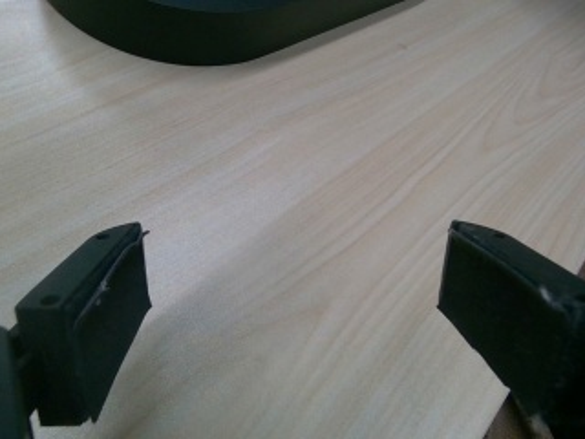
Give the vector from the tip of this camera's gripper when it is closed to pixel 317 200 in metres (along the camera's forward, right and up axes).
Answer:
(0.060, 0.011, 0.016)

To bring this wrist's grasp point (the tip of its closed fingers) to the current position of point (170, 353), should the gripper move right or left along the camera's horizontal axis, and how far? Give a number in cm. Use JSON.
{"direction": "left", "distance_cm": 3.8}

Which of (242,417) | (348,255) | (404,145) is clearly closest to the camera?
(242,417)

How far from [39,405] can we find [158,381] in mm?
60

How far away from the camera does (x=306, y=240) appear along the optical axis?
0.531 feet

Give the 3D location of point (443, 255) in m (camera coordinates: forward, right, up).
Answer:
(0.181, 0.066, -0.016)

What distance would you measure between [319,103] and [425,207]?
7.3cm

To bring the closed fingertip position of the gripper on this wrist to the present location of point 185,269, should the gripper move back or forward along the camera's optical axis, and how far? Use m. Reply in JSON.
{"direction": "forward", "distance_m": 0.026}

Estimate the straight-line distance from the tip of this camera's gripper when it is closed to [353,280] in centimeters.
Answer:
5.5

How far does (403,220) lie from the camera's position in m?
0.183

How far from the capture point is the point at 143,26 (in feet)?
0.545

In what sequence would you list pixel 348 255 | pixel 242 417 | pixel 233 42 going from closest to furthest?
pixel 242 417 < pixel 348 255 < pixel 233 42

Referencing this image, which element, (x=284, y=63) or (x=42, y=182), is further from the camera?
(x=284, y=63)

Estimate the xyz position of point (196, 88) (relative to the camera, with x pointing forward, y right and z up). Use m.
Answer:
(0.182, -0.045, 0.061)

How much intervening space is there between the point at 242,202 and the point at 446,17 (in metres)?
0.225

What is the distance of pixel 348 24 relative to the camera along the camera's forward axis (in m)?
0.245

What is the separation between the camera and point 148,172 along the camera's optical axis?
0.153 metres

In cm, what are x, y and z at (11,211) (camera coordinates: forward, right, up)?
(12.9, -9.7, 0.3)

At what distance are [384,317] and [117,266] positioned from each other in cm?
10.9

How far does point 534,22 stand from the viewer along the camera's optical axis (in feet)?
1.067

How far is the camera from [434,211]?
7.58 inches

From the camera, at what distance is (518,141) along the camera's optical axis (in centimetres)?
24.1

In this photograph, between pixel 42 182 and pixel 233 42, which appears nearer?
pixel 42 182

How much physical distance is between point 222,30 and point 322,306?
128 mm

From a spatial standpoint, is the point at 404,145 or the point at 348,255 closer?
the point at 348,255

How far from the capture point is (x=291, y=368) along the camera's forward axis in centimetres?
13.5

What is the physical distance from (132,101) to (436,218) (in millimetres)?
147
